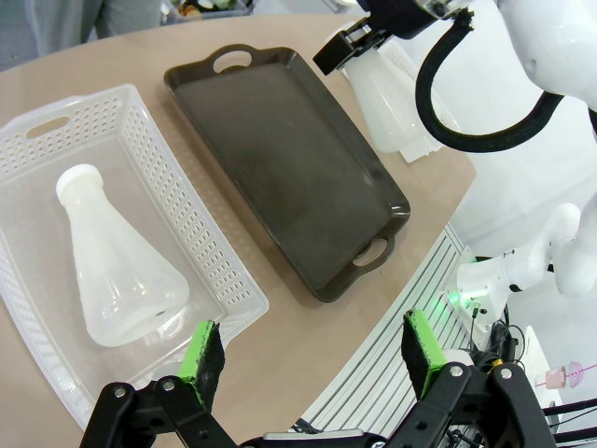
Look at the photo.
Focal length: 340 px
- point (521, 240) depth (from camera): 1378 millimetres.
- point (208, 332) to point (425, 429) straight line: 84 millimetres.
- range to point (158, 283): 272 millimetres.
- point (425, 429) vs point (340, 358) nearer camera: Point (425, 429).
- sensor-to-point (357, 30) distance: 320 millimetres.
